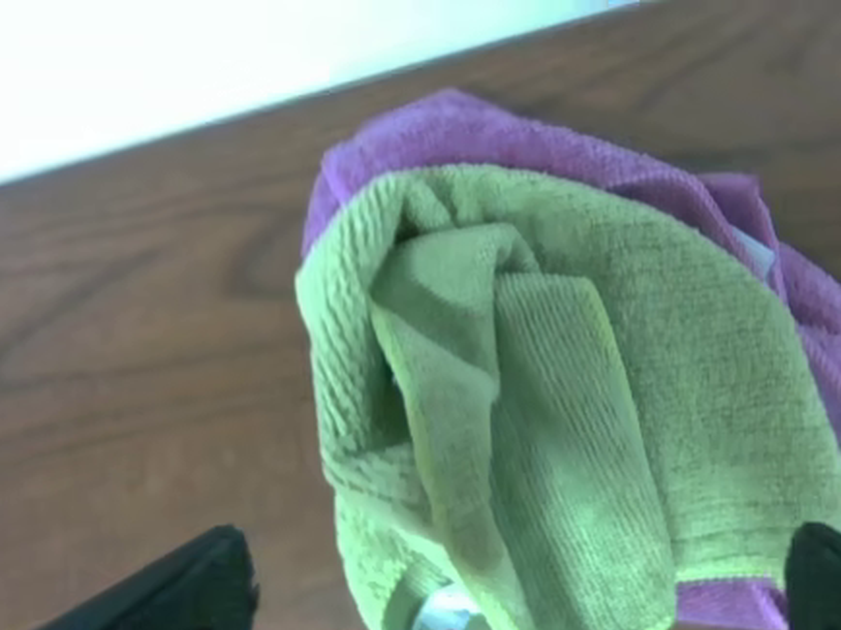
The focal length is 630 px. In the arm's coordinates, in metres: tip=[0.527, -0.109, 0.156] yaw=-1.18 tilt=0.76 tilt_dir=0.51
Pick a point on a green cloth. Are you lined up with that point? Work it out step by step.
Green cloth: pixel (582, 458)
Going straight down, the gripper lands at: (541, 570)
Error right in the picture ~ 0.012 m
Error up in the picture ~ 0.029 m
Picture right, in the arm's axes = (cos(yaw), sin(yaw)) = (cos(-1.18), sin(-1.18)) = (0.381, -0.925)
Picture up, in the arm's axes = (-sin(yaw), cos(yaw)) = (0.925, 0.381)
Move = error right * picture right + error up * picture up = 0.012 * (0.381, -0.925) + 0.029 * (0.925, 0.381) = (0.031, 0.000) m
New position = tip + move = (0.527, -0.109) + (0.031, 0.000) = (0.558, -0.109) m
Distance to move = sqrt(0.031**2 + 0.000**2) = 0.031 m
Lined up (within 0.02 m)? 0.031 >= 0.02, so no
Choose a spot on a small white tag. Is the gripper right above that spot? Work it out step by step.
Small white tag: pixel (444, 617)
Going straight down, the gripper lands at: (541, 570)
Error right in the picture ~ -0.031 m
Error up in the picture ~ -0.014 m
Picture right, in the arm's axes = (cos(yaw), sin(yaw)) = (cos(-1.18), sin(-1.18)) = (0.381, -0.925)
Picture up, in the arm's axes = (-sin(yaw), cos(yaw)) = (0.925, 0.381)
Move = error right * picture right + error up * picture up = -0.031 * (0.381, -0.925) + (-0.014) * (0.925, 0.381) = (-0.025, 0.023) m
New position = tip + move = (0.527, -0.109) + (-0.025, 0.023) = (0.502, -0.086) m
Distance to move = sqrt((-0.025)**2 + 0.023**2) = 0.034 m
Lined up (within 0.02 m)? 0.034 >= 0.02, so no
